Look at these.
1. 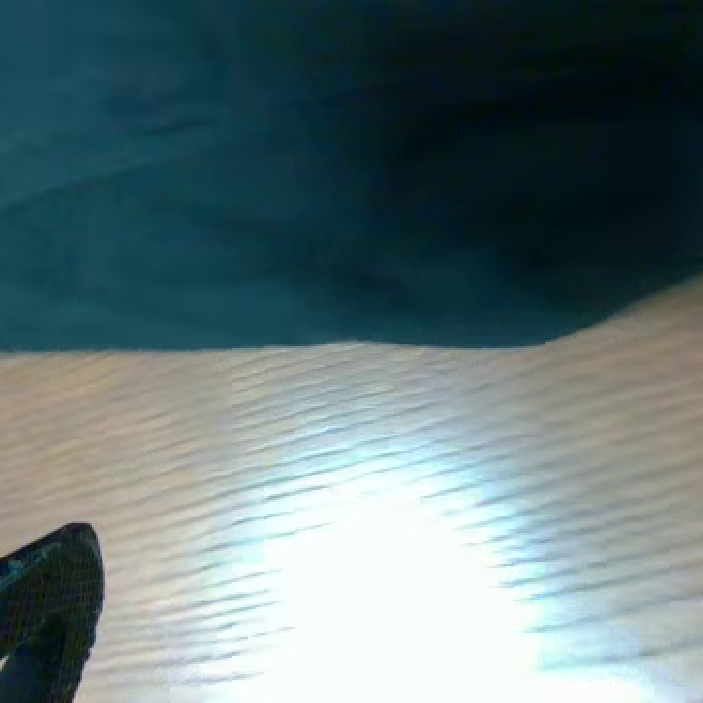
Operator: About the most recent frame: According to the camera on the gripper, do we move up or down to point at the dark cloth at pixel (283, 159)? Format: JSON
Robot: {"answer": "up"}
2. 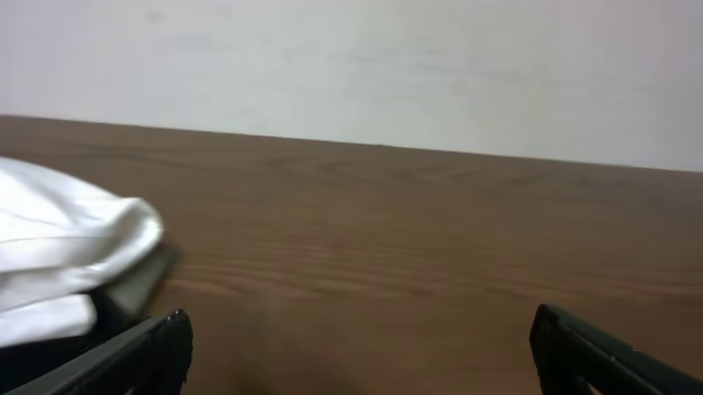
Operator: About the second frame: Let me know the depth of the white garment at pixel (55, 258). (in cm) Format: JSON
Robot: {"answer_cm": 19.6}
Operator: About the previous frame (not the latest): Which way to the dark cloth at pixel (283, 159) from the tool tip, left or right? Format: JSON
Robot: {"answer": "left"}
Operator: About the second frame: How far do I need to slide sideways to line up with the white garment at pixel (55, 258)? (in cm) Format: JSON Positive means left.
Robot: {"left_cm": 16.6}
